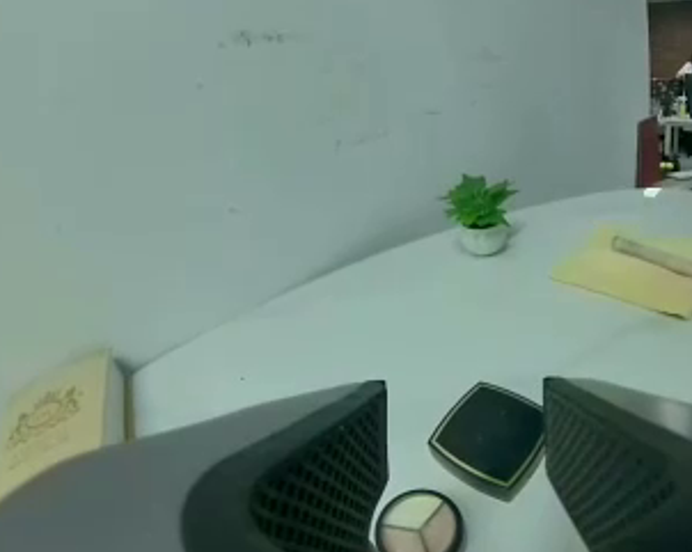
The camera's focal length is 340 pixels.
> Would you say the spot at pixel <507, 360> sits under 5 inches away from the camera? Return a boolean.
false
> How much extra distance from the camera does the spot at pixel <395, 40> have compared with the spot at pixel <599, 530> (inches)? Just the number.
15.2
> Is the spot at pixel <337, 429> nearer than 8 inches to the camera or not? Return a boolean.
true
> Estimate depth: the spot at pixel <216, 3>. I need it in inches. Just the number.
13.0
